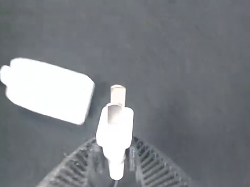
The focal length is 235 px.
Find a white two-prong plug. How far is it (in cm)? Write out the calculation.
Position in the image: (116, 126)
Endpoints: (98, 128), (132, 136)
Apparent size = sqrt((132 - 98)**2 + (136 - 128)**2) = 35 px
Physical size ~ 1.8 cm
Depth = focal length * physical size / apparent size = 235 * 1.8 / 35 = 12.1 cm
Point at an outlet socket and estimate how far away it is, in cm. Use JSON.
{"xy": [46, 96], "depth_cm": 15.2}
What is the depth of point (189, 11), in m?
0.177
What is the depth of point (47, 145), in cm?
17.3
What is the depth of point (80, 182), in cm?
9.1
